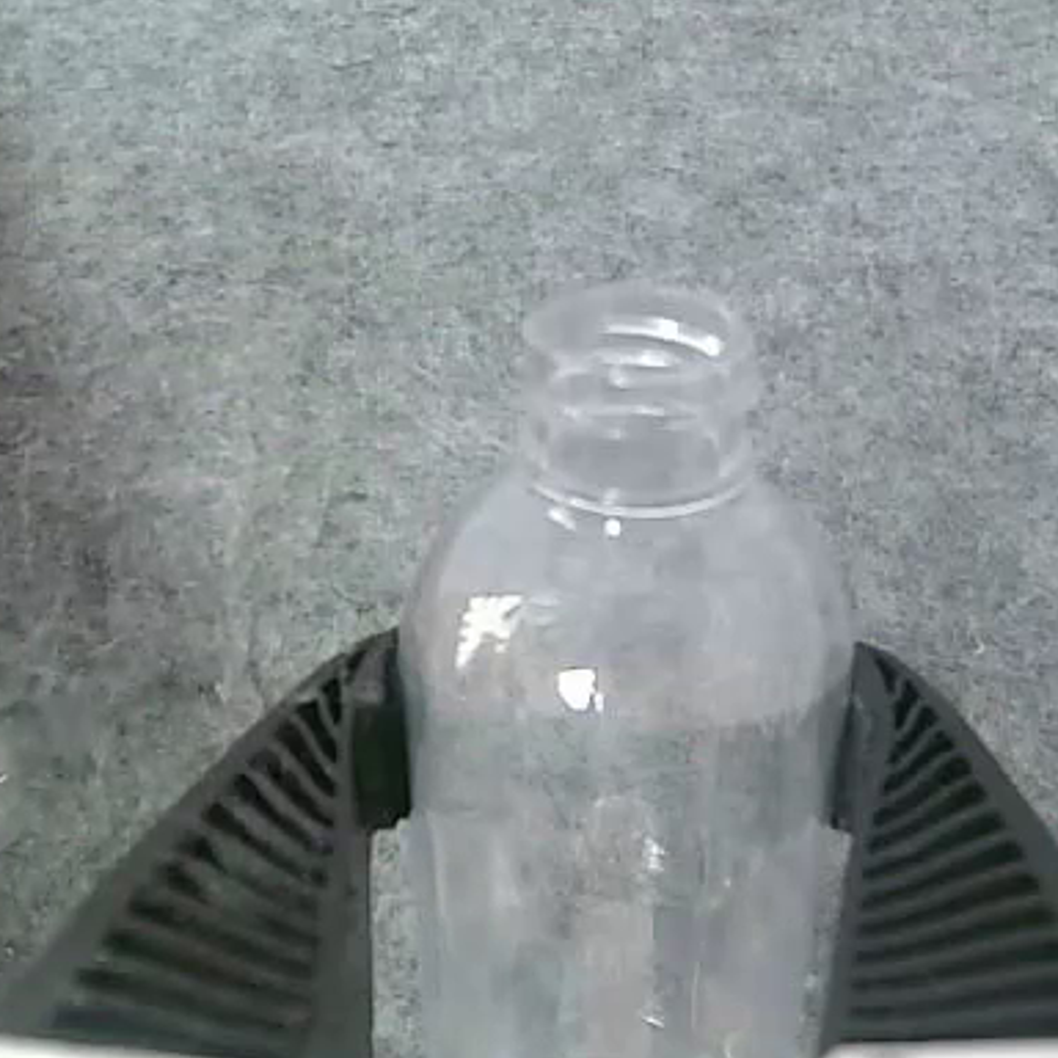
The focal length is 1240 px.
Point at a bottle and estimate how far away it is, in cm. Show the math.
Location: (629, 643)
Edges: (409, 710), (838, 710)
Span in the image = 838 - 409 = 429 px
Physical span ≈ 4.3 cm
Depth = focal length × physical span / span in the image = 1240 × 4.3 / 429 = 12.4 cm
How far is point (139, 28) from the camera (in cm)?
31.2
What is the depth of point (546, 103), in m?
0.295
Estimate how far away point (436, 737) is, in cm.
12.3
